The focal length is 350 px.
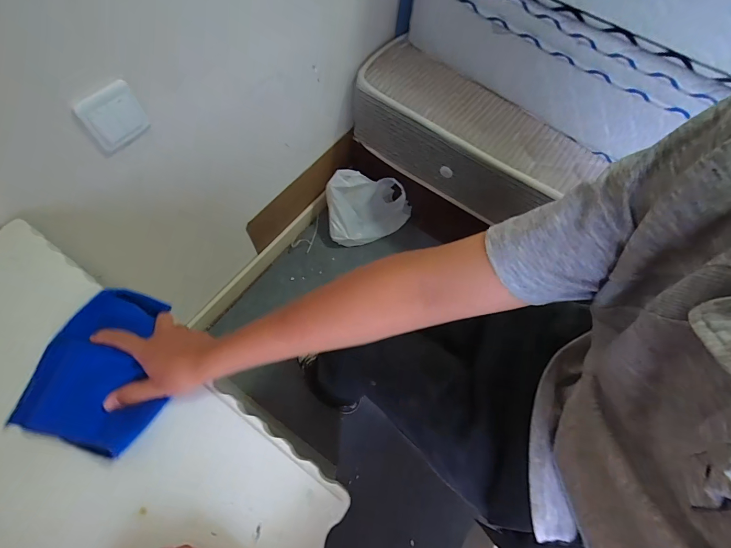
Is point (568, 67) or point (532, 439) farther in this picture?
point (568, 67)

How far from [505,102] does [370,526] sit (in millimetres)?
1192

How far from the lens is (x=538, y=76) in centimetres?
86.8

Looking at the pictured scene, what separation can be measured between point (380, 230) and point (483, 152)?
460 millimetres

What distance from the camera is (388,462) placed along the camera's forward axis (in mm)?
942

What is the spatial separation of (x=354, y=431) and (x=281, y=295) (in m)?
0.478

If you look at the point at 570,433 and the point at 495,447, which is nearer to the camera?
the point at 570,433

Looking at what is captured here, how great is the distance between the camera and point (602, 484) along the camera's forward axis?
0.963 feet

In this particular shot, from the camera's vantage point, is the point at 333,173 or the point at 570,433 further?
the point at 333,173

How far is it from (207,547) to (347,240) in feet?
3.085

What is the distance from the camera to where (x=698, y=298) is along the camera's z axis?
18.3 centimetres

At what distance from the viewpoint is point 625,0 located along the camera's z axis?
0.677m

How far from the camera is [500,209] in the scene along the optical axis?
95.9 cm

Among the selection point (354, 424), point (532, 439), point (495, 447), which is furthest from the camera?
point (354, 424)

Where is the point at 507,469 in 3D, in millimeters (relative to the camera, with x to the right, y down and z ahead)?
(172, 237, 420)

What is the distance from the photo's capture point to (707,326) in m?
0.167

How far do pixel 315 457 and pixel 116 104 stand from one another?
2.883 feet

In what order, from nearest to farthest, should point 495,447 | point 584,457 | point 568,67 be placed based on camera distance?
point 584,457 < point 495,447 < point 568,67

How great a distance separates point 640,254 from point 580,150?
82.4 centimetres

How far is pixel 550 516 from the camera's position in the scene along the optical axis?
367mm

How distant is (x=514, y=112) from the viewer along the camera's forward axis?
96.2 centimetres

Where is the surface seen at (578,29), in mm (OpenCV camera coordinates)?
(459, -527, 746)

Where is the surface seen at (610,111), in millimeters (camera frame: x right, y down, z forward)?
(573, -380, 811)
